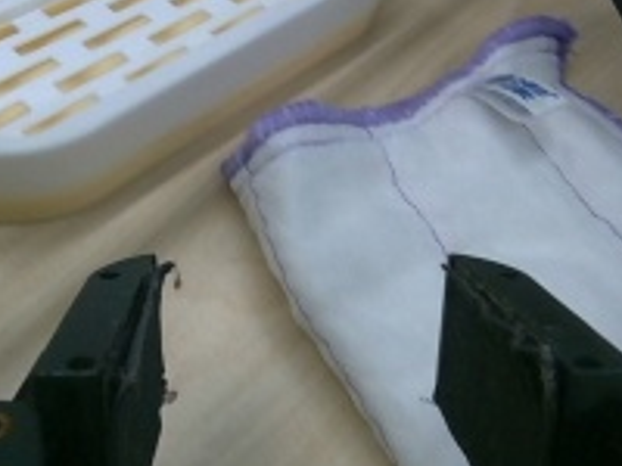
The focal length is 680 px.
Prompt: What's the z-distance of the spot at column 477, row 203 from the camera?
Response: 0.19 metres

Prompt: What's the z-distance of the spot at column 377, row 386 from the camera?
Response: 0.15 metres

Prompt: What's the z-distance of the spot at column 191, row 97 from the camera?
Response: 0.17 metres

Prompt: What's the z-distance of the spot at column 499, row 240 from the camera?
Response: 0.18 metres

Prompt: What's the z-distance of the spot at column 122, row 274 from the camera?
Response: 0.09 metres

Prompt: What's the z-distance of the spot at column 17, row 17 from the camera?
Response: 0.18 metres

